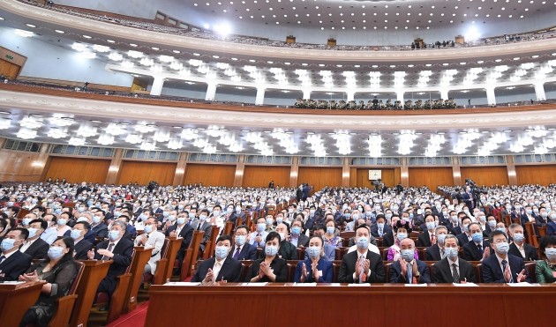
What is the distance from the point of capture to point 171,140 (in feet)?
52.4

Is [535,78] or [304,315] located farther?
[535,78]

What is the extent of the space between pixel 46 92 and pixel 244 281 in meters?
13.6

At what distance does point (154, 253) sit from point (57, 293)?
1.56 meters

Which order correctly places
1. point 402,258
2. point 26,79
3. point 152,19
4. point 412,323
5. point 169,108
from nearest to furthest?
point 412,323, point 402,258, point 169,108, point 26,79, point 152,19

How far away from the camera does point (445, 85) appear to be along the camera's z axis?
1833 centimetres

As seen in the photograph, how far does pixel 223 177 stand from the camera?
19.0m

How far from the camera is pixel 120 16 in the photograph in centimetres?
1838

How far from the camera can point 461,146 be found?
49.1 ft

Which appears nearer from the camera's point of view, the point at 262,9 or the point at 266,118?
the point at 266,118

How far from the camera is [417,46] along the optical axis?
17797 millimetres

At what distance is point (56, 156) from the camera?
685 inches

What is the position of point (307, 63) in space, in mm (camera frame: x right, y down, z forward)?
(1864, -6287, 17203)

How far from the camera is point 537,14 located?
18859mm

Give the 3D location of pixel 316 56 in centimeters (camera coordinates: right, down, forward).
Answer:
(237, -658, 1681)

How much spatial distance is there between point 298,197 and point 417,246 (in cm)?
731

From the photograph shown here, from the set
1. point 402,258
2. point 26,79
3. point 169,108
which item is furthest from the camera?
point 26,79

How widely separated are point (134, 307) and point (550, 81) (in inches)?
903

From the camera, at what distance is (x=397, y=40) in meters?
21.8

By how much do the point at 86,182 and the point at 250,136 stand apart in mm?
11440

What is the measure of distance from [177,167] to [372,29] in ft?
61.1

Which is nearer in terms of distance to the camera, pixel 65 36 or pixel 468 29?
pixel 65 36

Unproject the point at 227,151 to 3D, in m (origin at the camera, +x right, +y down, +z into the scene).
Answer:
(-3.47, -0.84, 18.66)
